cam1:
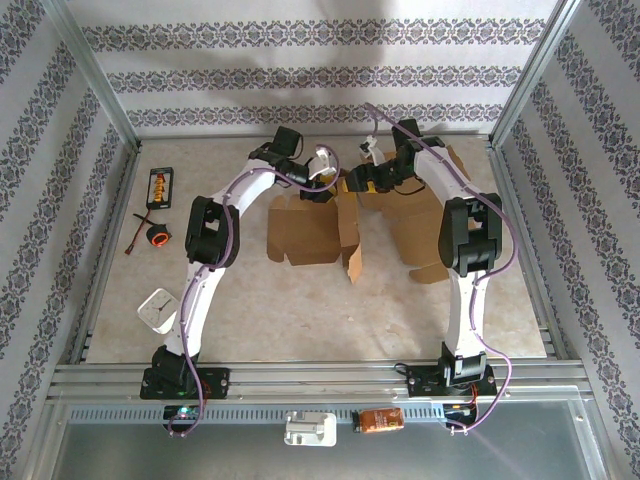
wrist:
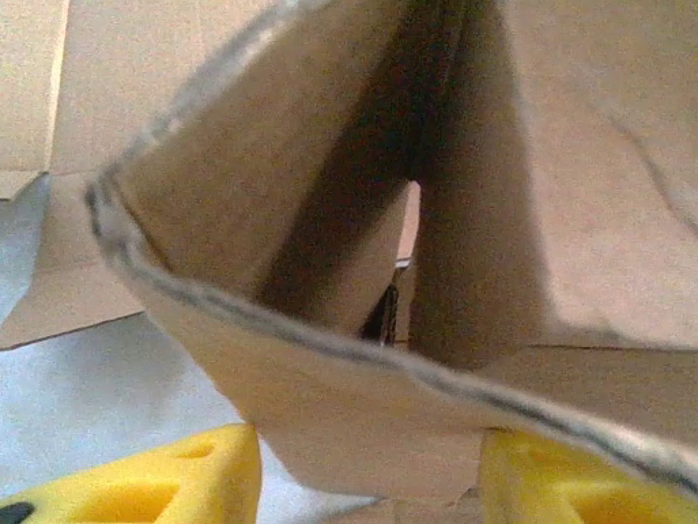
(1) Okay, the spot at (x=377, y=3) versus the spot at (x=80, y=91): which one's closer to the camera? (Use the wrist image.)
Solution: The spot at (x=377, y=3)
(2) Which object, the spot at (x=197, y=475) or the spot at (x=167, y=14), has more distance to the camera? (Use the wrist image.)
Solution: The spot at (x=167, y=14)
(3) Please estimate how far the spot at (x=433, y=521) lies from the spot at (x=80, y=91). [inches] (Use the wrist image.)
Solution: 9.6 in
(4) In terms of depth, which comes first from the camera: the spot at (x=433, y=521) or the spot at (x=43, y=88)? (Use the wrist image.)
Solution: The spot at (x=433, y=521)
